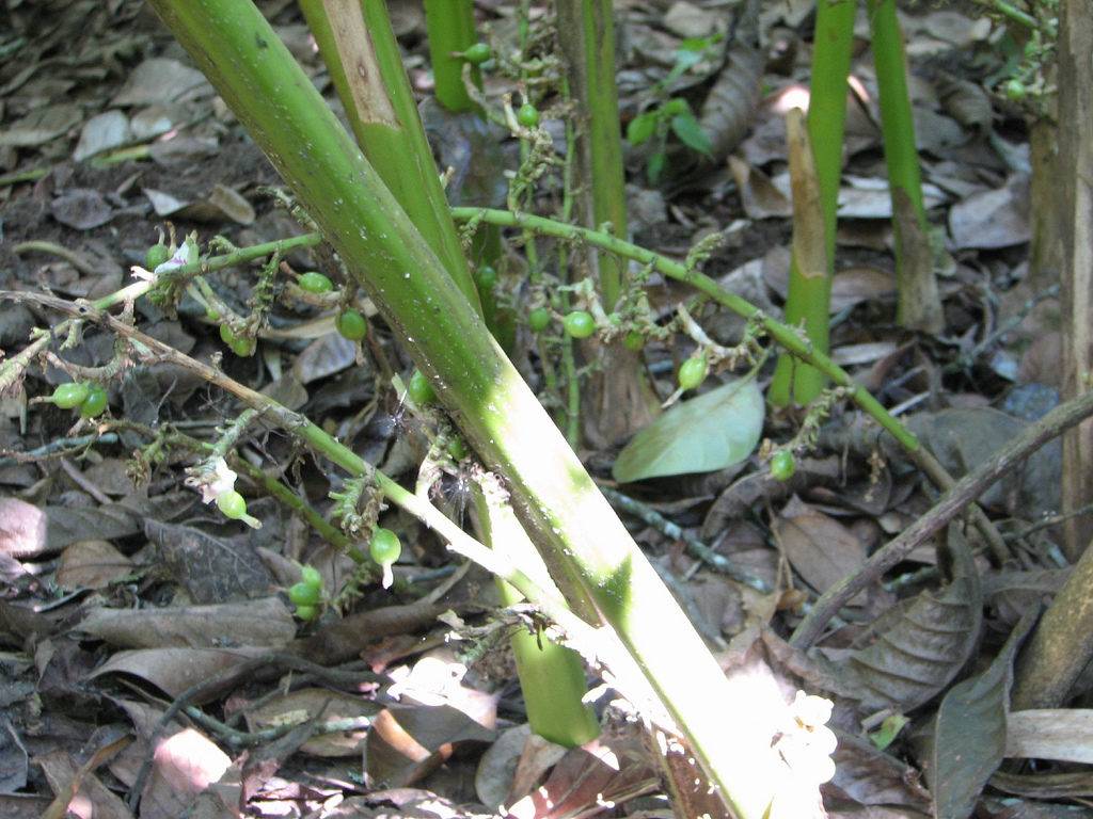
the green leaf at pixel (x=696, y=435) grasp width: 5.4 cm
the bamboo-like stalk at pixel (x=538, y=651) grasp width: 3.2 cm
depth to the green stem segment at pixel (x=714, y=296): 104.0 cm
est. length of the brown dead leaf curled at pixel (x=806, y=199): 11.6 cm
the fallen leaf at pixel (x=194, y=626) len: 13.7 cm
